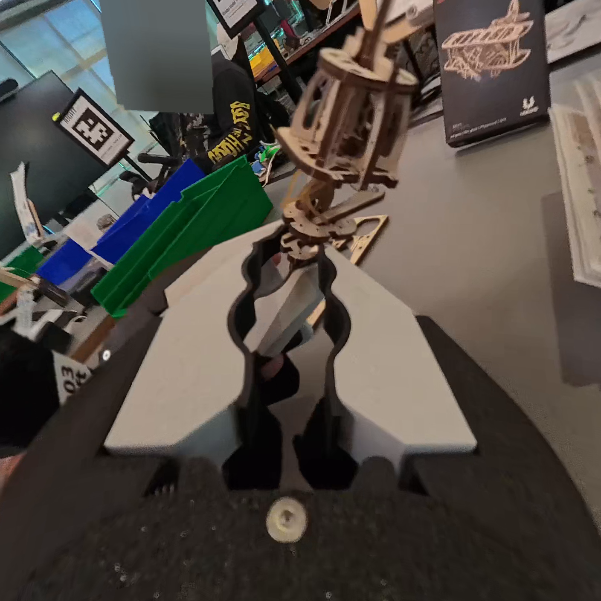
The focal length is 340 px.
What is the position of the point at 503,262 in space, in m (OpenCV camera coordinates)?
(0.152, -0.029, 0.259)

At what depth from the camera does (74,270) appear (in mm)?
1490

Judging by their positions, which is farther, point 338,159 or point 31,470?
point 338,159

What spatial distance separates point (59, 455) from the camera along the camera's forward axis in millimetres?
62

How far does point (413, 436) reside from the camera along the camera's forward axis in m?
0.07

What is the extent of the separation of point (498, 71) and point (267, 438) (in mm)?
409

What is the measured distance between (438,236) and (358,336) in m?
0.27

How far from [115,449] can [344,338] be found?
0.06 metres

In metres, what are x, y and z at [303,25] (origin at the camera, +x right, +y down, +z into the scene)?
(0.045, -3.639, 4.336)

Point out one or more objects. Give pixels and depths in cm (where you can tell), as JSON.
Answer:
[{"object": "black model box", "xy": [491, 37], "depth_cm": 33.2}, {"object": "flat wooden parts sheet", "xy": [364, 234]}]

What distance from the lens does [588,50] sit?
375mm

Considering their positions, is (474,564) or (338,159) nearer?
(474,564)

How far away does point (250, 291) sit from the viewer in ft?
0.34

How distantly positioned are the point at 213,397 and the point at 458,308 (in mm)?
228

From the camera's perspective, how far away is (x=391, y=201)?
40.4cm

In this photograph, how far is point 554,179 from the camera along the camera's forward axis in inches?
11.12

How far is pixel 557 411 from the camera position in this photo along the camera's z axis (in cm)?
18.2
